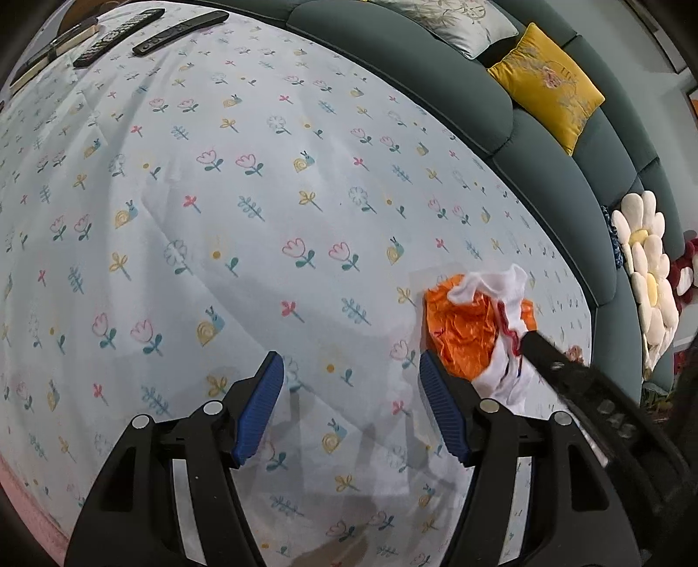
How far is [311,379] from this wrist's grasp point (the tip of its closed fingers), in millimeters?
38

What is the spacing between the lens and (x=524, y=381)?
0.572 feet

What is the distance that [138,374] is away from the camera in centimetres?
11.0

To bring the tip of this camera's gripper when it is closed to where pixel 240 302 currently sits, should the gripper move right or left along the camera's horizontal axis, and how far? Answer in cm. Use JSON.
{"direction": "left", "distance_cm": 6.3}

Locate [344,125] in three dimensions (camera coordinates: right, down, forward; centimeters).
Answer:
(-0.5, -14.6, 21.9)

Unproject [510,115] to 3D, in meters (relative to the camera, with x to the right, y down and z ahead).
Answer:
(0.478, -0.500, 0.578)

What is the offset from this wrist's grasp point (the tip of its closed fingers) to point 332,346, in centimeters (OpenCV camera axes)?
(-1.1, 0.4, 3.1)

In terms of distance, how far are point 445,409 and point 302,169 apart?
181mm

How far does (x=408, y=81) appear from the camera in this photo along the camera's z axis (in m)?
0.517

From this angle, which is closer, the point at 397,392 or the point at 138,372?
the point at 138,372

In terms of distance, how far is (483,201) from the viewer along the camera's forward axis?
26.5 cm

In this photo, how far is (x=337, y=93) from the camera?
0.231m

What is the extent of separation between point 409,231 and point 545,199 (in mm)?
627

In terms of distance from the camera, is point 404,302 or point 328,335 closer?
point 328,335

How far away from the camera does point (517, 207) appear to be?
296 mm

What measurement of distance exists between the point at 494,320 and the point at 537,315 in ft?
0.445

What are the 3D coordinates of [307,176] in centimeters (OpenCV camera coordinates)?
(-3.2, -8.0, 18.8)

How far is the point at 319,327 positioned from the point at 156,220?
5.02 inches

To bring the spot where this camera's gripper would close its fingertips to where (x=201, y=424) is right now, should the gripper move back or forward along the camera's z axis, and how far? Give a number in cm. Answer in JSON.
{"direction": "back", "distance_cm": 6.7}

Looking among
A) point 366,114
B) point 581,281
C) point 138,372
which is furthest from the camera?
point 581,281

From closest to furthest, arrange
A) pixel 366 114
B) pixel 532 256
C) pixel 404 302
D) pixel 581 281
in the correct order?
1. pixel 404 302
2. pixel 366 114
3. pixel 532 256
4. pixel 581 281

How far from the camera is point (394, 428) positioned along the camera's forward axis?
16.0 cm

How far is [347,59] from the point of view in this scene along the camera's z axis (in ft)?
0.855

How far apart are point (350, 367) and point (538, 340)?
0.120 meters

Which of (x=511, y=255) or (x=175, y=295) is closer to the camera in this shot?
(x=175, y=295)

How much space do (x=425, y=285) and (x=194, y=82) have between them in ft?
0.943

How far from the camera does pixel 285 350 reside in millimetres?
150
